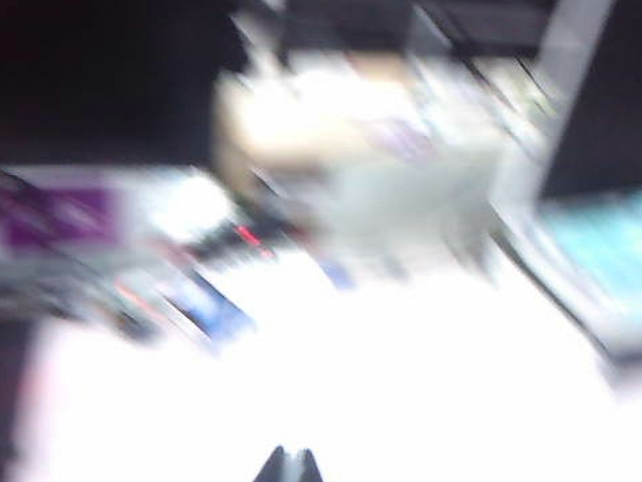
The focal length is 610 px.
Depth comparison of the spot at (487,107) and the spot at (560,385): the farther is the spot at (487,107).
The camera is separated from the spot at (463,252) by 82.8 centimetres.
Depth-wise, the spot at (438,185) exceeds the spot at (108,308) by 11.8 centimetres.
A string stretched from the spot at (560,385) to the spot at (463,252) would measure 23.6 centimetres.
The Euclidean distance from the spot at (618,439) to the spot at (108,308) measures 52.6 centimetres.
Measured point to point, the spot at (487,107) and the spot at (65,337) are 59.1 centimetres apart.
